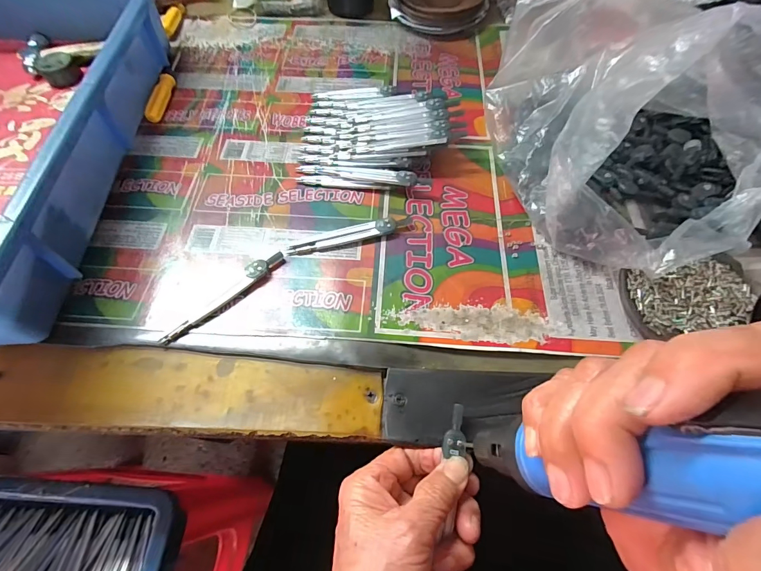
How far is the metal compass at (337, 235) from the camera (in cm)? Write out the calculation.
Edges: (281, 252), (410, 220)
Physical span across the view ≈ 11.7 cm
Apparent span = √((410 − 281)² + (252 − 220)²) = 133 px
Focal length ≈ 370 px
Distance = focal length × physical span / apparent span = 370 × 11.7 / 133 = 32.5 cm
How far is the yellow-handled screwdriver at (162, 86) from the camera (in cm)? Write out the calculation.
Edges: (181, 48), (149, 123)
Physical span across the view ≈ 9.3 cm
Apparent span = √((181 − 149)² + (123 − 48)²) = 82 px
Distance = focal length × physical span / apparent span = 370 × 9.3 / 82 = 42.0 cm
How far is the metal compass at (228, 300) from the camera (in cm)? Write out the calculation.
Edges: (169, 344), (281, 251)
Physical span across the view ≈ 11.6 cm
Apparent span = √((281 − 169)² + (344 − 251)²) = 146 px
Distance = focal length × physical span / apparent span = 370 × 11.6 / 146 = 29.4 cm
